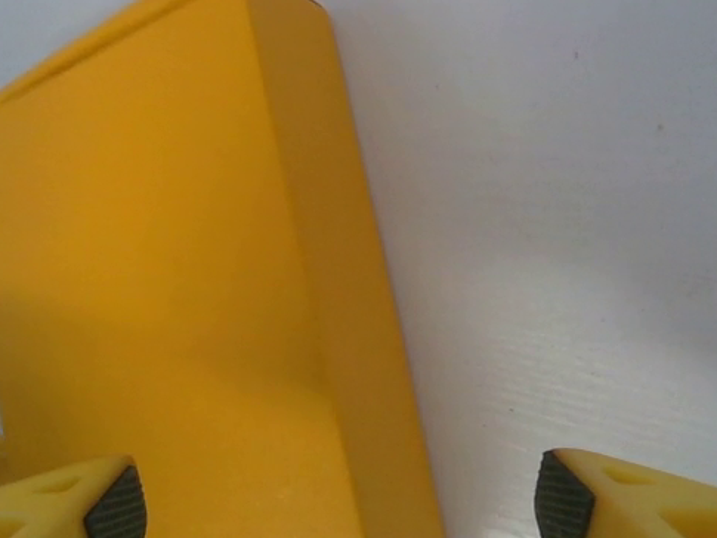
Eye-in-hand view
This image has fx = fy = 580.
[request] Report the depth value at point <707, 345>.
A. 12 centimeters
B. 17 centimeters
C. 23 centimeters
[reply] A
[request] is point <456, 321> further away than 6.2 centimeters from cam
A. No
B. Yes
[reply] B
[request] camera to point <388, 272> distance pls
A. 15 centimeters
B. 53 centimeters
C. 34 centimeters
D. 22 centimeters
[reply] A
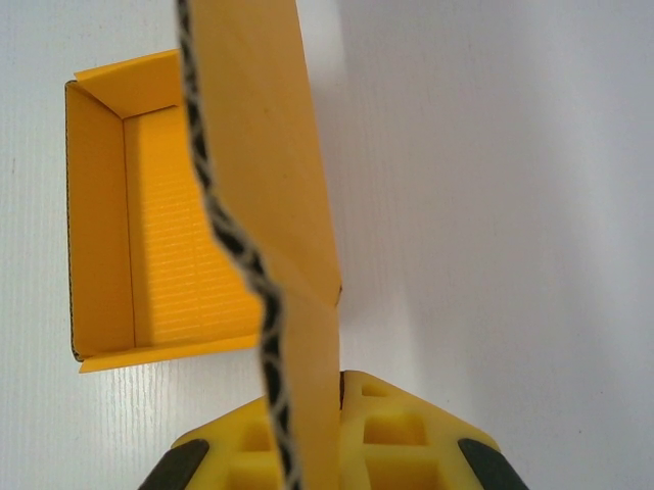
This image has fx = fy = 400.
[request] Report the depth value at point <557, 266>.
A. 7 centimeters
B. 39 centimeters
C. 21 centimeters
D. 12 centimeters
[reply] C
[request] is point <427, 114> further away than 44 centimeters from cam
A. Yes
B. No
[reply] B
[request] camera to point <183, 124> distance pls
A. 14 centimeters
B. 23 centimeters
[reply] B
